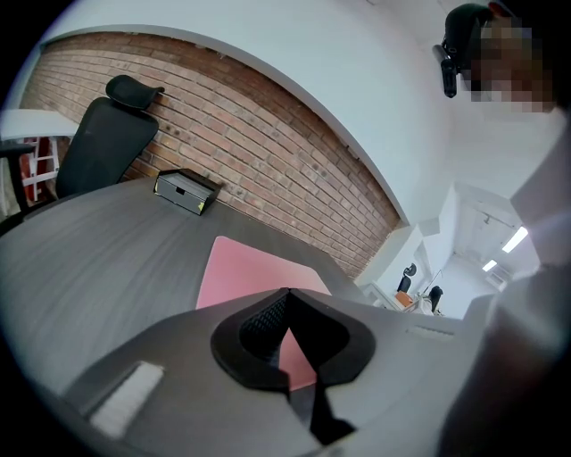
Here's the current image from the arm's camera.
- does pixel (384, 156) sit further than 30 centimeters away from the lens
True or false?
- true
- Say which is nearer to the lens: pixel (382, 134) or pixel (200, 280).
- pixel (200, 280)
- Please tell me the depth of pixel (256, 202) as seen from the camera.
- 73.3 centimeters
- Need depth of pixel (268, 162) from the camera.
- 66.9 centimeters
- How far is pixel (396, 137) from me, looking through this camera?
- 65.6 centimeters
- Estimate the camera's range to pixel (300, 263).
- 58.7 centimeters
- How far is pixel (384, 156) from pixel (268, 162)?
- 71.2 centimeters
